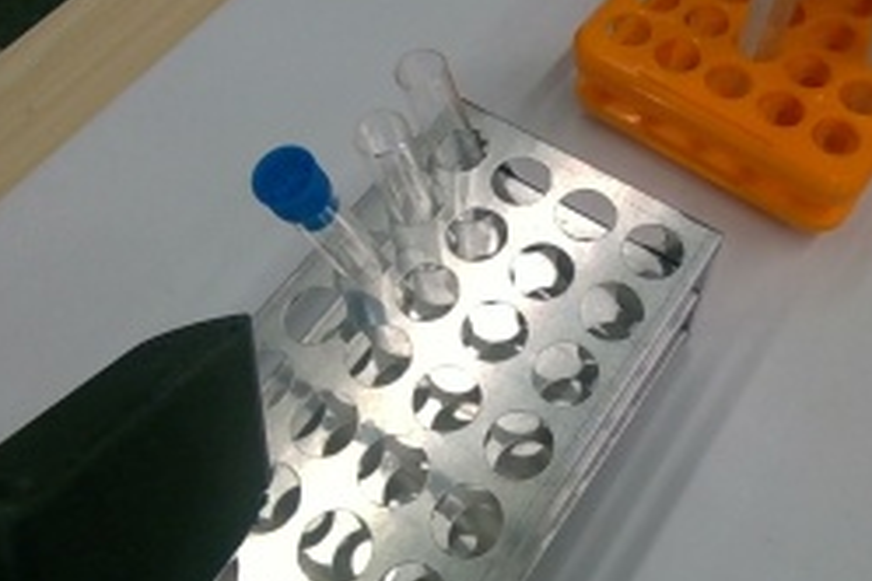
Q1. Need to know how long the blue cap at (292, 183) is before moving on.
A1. I'd say 2.1 cm.

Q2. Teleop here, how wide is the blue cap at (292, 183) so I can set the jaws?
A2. 1.4 cm or so.

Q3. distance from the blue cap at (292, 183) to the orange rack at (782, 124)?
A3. They're about 19.3 cm apart.

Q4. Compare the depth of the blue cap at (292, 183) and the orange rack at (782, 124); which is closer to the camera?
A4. That's the blue cap.

